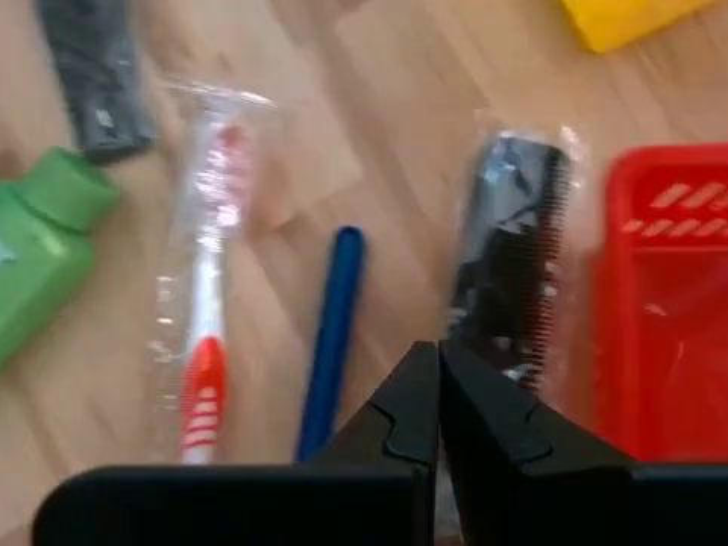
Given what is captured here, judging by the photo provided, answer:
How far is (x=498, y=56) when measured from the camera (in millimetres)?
155

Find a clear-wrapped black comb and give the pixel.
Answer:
(510, 273)

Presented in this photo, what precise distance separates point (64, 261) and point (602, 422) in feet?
0.550

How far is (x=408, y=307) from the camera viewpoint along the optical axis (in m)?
0.152

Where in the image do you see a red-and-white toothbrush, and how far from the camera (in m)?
(205, 288), 0.154 m

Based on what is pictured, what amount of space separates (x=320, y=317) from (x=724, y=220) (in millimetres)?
119

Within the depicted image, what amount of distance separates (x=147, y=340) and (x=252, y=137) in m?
0.074

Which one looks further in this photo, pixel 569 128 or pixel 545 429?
pixel 569 128

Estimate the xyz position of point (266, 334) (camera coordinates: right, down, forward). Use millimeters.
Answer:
(-30, 19, 157)

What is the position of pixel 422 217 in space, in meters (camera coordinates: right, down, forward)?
(0.019, -0.017, 0.154)

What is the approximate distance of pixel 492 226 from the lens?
0.149 meters

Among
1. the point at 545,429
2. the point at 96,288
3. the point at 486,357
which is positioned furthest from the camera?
the point at 96,288

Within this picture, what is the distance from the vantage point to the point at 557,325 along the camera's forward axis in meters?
0.145

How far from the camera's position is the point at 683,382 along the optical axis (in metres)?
0.140

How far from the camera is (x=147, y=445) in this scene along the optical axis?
0.161 metres

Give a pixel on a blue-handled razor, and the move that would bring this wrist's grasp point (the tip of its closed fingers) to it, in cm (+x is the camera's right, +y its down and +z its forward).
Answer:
(331, 342), offset (-2.7, 0.2, 4.1)

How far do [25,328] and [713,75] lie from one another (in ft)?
0.736

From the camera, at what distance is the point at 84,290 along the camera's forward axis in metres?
0.169

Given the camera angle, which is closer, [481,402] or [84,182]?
[481,402]

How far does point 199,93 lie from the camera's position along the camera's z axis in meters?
0.169
